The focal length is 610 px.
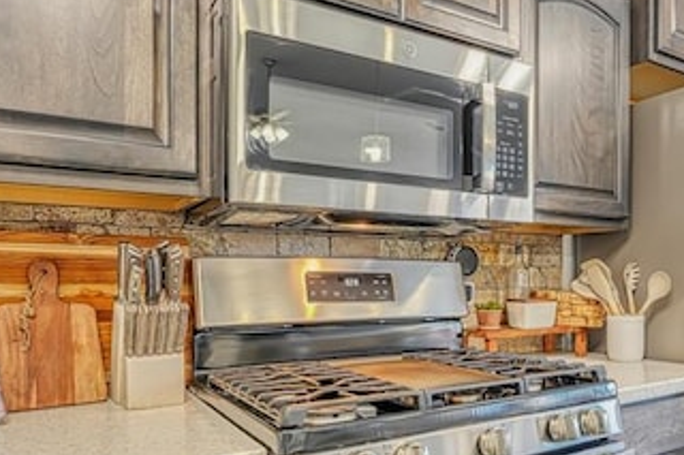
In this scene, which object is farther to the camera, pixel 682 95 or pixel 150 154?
pixel 682 95

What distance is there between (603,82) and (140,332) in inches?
61.8

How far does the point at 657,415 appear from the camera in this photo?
4.85 ft

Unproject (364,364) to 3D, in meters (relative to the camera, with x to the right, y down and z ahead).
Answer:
(0.07, 0.36, 1.60)

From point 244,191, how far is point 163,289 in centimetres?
30

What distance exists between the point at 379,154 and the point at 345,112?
124 millimetres

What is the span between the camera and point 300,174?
1.38m

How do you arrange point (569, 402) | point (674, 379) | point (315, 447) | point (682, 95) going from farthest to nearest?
point (682, 95) → point (674, 379) → point (569, 402) → point (315, 447)

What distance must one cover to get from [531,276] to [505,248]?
0.15m

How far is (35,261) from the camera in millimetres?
1464

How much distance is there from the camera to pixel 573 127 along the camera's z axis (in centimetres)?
188

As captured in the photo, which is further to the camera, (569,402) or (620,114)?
(620,114)

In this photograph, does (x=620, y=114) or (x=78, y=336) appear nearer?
(x=78, y=336)

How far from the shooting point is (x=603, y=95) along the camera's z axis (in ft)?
6.39

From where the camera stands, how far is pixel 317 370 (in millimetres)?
1462

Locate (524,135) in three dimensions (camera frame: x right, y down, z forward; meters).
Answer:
(0.51, -0.25, 1.66)

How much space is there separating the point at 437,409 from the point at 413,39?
0.89 meters

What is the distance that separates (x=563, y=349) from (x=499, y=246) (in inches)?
18.0

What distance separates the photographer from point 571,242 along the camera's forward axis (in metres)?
2.24

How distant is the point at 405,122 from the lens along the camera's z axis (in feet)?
4.98

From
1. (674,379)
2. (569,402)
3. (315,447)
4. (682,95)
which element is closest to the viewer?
(315,447)

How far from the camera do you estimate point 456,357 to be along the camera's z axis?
1.60 meters

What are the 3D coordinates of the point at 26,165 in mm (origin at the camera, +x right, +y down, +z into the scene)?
(-557, -105, 1262)
